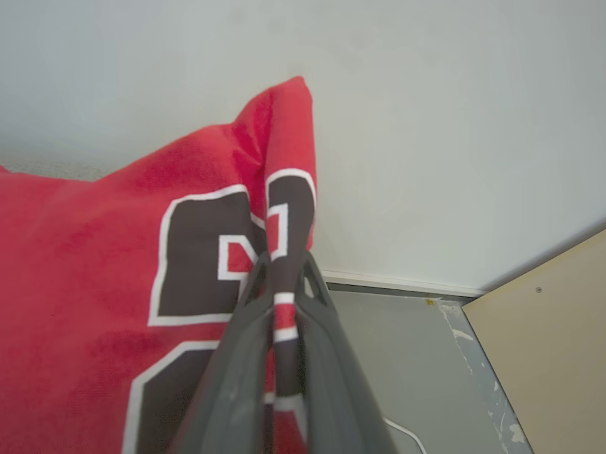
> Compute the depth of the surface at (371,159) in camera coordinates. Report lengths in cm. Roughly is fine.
The surface at (371,159) sits about 40cm away.
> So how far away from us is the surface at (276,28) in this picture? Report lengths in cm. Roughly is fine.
I'd say 28cm.
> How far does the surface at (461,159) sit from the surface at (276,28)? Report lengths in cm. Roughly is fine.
roughly 30cm
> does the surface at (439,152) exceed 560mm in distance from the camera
No
